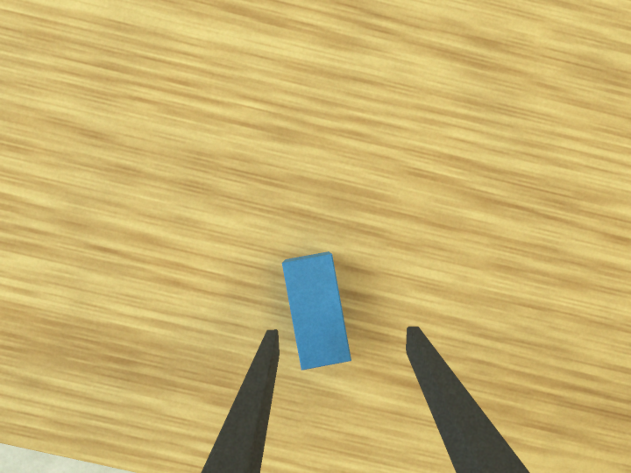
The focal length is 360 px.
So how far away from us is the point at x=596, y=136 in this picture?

251 millimetres

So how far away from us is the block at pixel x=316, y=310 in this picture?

211 millimetres

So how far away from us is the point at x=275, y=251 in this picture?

247 millimetres

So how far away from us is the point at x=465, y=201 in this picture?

249 millimetres

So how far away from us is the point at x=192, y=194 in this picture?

246 millimetres

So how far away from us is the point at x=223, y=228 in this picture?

246 millimetres

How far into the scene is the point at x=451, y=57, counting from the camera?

249 millimetres

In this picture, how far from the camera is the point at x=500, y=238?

250 millimetres

